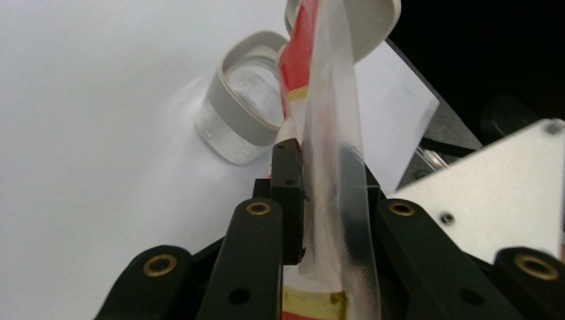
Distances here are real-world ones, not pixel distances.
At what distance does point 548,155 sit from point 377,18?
5.06 inches

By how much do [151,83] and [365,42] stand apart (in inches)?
7.90

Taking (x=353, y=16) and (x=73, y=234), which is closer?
(x=353, y=16)

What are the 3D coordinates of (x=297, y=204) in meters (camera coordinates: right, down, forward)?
(0.004, 0.013, 0.084)

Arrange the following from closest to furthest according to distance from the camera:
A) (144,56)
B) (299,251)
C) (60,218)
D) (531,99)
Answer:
(299,251), (60,218), (144,56), (531,99)

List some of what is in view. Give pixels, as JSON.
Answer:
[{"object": "pouch", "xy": [333, 166]}]

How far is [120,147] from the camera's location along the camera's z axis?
253mm

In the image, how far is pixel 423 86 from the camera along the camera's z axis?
0.447 meters

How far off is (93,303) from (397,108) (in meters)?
0.407

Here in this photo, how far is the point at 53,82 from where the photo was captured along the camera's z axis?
244 mm

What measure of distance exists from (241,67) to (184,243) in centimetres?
15.9

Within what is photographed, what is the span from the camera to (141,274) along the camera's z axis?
58 mm

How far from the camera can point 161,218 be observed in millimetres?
251

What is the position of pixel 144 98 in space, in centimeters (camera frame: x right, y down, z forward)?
(-13.1, -5.9, 27.3)

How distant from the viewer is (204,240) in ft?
0.856

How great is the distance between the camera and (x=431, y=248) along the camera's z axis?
0.200 feet

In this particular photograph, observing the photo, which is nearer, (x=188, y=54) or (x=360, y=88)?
(x=188, y=54)

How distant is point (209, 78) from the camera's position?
1.007ft
